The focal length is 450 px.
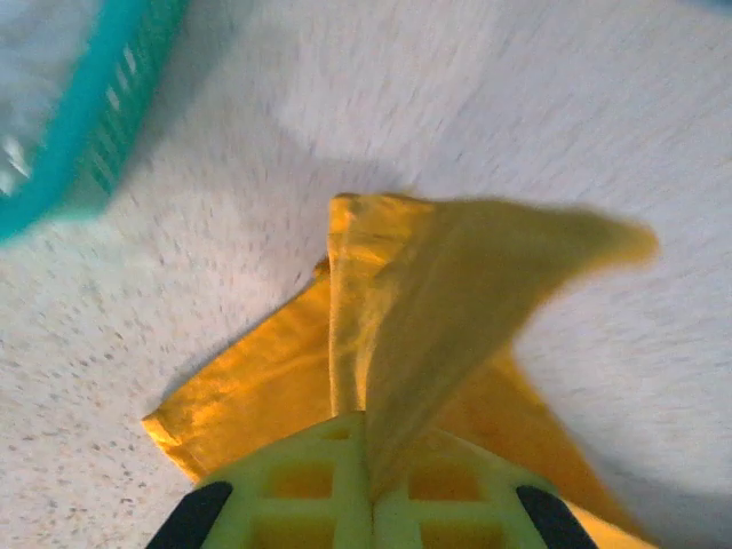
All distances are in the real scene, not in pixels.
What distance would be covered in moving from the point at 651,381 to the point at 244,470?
28.7cm

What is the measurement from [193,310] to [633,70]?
0.34 m

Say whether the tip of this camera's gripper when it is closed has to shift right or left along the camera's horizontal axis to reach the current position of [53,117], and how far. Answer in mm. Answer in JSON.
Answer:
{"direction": "left", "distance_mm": 109}

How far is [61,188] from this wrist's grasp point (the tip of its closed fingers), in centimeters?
13.5

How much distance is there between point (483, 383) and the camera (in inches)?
10.28

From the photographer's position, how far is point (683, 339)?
28.1cm

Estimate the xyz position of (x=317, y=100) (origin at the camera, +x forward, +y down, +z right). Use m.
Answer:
(0.278, -0.109, -0.030)

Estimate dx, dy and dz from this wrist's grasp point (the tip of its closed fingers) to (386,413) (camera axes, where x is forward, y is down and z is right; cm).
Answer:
(-0.8, -0.8, 0.3)

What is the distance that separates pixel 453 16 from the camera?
30.1cm

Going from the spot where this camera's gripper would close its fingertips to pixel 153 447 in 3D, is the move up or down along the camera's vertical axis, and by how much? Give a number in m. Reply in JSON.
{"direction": "down", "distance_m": 0.058}

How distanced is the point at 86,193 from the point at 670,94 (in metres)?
0.38

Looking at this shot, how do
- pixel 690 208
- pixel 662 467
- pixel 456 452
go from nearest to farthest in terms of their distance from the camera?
pixel 456 452
pixel 662 467
pixel 690 208

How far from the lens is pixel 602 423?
265 millimetres

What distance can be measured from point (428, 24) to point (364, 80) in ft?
0.21

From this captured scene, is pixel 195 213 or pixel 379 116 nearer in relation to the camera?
pixel 195 213

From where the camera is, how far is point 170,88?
0.27m

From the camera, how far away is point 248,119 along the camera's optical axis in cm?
27.0

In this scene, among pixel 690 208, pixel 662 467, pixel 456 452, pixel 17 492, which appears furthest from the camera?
pixel 690 208

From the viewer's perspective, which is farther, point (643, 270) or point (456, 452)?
point (643, 270)

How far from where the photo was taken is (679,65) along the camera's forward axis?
1.041 feet

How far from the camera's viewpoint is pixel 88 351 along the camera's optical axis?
0.24m

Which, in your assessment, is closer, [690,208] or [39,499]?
[39,499]

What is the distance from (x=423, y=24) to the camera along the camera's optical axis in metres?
0.30

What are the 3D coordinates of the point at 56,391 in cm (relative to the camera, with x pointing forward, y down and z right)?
(23.2, 6.2, -16.3)

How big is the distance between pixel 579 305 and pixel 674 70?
0.631ft

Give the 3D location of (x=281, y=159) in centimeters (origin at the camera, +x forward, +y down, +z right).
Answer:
(26.9, -6.9, -5.1)
